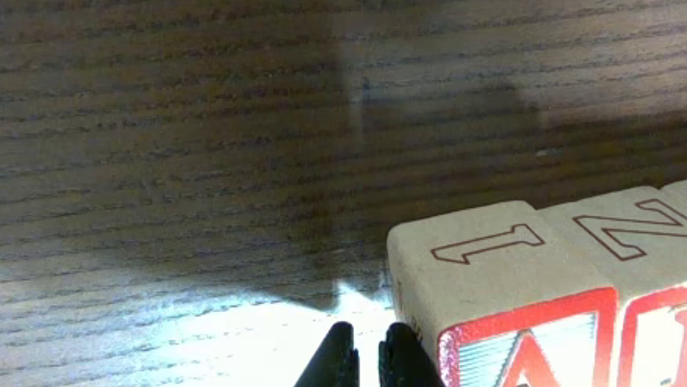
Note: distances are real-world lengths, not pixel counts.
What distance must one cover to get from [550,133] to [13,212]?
0.10 metres

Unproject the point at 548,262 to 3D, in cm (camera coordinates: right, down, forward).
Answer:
(3.3, 1.1, 8.2)

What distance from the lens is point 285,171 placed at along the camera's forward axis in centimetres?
9.0

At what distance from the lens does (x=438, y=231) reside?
9.4 cm

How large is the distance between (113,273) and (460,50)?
0.238ft

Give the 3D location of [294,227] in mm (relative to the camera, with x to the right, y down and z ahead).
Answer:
(-9, 6, 95)

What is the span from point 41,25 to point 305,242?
0.179 ft

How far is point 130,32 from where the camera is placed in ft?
0.25

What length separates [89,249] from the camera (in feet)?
0.29

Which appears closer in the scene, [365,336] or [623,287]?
[623,287]

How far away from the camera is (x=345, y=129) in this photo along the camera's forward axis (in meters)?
0.09

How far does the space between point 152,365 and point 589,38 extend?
10.4 centimetres

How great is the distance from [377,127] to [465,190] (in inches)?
0.89

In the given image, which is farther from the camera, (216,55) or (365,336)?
(365,336)

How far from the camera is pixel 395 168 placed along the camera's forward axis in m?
0.09

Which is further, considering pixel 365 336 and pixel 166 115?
pixel 365 336

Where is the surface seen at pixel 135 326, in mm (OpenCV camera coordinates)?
(-39, 25, 98)

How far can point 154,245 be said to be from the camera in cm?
9.2

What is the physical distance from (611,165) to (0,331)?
12.0 cm

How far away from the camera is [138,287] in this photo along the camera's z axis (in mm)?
95

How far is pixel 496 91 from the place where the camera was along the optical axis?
9.1 cm
